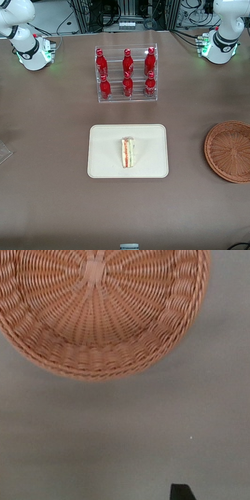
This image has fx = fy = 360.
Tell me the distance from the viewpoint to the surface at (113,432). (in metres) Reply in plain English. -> Maybe 0.594 m.
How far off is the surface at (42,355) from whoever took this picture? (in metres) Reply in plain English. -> Maybe 0.496 m.
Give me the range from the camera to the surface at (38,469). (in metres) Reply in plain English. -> Estimated at 0.622 m.
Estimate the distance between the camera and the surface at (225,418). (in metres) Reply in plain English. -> About 0.582 m.
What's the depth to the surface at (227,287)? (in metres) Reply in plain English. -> That's 0.515 m.
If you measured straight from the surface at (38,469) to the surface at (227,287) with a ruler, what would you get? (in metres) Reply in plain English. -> I get 0.424 m.
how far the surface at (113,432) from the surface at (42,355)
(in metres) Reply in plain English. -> Around 0.182 m, point to point.
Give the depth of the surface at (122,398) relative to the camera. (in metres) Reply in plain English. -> 0.574 m or so.
